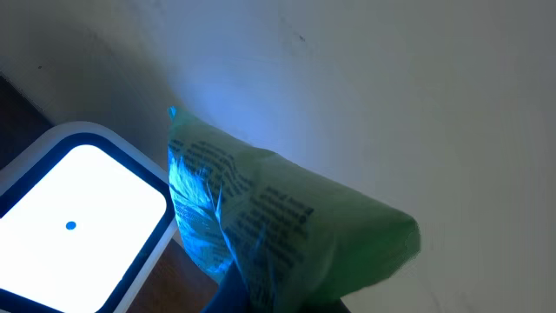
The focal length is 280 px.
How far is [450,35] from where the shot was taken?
13.6 cm

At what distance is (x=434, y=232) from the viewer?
0.199 m

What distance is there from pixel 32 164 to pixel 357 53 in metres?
0.176

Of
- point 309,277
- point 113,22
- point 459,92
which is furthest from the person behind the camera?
point 113,22

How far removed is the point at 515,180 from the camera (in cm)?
16.6

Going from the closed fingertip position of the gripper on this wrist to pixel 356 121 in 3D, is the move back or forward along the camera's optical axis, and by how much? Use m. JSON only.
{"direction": "forward", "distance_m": 0.076}

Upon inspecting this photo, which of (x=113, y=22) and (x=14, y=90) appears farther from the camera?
(x=14, y=90)

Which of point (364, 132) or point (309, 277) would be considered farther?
point (364, 132)

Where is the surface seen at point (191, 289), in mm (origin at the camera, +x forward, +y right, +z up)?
(267, -80, -128)

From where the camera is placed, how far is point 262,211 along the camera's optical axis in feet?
0.252

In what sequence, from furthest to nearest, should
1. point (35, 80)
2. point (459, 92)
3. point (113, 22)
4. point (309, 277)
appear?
point (35, 80), point (113, 22), point (459, 92), point (309, 277)

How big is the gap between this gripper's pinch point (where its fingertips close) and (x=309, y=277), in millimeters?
32

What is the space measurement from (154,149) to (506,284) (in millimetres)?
285

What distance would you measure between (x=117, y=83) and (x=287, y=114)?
0.122 metres

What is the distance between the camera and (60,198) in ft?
0.472

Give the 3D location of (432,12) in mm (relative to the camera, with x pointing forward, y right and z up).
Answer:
(133, 75, 68)

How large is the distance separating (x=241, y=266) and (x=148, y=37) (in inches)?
6.22

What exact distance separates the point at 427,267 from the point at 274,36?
20.3cm

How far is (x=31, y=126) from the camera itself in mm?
215

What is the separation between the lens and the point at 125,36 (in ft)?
0.578

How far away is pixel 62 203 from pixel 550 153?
263mm

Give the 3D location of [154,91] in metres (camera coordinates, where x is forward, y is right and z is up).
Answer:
(0.193, -0.083, 0.044)

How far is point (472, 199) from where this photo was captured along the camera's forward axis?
179 mm

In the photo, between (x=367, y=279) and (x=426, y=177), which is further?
(x=426, y=177)

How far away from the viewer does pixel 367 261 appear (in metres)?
0.070

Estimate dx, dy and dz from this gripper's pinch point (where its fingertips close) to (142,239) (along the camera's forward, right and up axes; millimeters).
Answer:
(73, -79, -15)

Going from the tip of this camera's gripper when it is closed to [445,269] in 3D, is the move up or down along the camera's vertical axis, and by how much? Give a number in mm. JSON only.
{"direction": "down", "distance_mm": 52}
